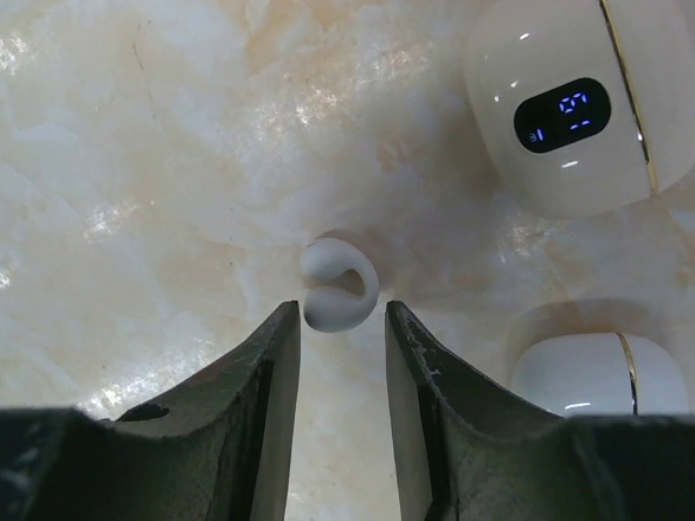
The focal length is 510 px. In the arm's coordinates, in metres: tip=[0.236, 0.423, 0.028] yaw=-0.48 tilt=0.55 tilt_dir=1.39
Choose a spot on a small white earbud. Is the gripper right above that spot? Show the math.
Small white earbud: pixel (336, 310)
Where the gripper would land: (346, 302)
Error right in the picture ≈ -0.003 m
Error up in the picture ≈ -0.003 m
Picture right, in the arm's axes = (cos(yaw), sin(yaw)) = (cos(-0.48), sin(-0.48)) = (0.887, -0.462)
Picture up, in the arm's axes = (-sin(yaw), cos(yaw)) = (0.462, 0.887)
Move = error right · picture right + error up · picture up = -0.003 · (0.887, -0.462) + (-0.003) · (0.462, 0.887) = (-0.004, -0.001) m
Goal = tip + move = (0.236, 0.423) + (-0.004, -0.001) = (0.232, 0.422) m
Length of the move = √((-0.004)² + (-0.001)²) = 0.004 m
Lined up (within 0.02 m)? 0.004 < 0.02, so yes
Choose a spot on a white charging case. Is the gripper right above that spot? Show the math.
White charging case: pixel (580, 71)
Where the gripper would land: (346, 302)
Error right in the picture ≈ 0.052 m
Error up in the picture ≈ 0.067 m
Picture right, in the arm's axes = (cos(yaw), sin(yaw)) = (cos(-0.48), sin(-0.48)) = (0.887, -0.462)
Picture up, in the arm's axes = (-sin(yaw), cos(yaw)) = (0.462, 0.887)
Move = error right · picture right + error up · picture up = 0.052 · (0.887, -0.462) + 0.067 · (0.462, 0.887) = (0.077, 0.035) m
Goal = tip + move = (0.236, 0.423) + (0.077, 0.035) = (0.313, 0.458) m
Length of the move = √(0.077² + 0.035²) = 0.085 m
Lined up (within 0.02 m)? 0.085 ≥ 0.02, so no
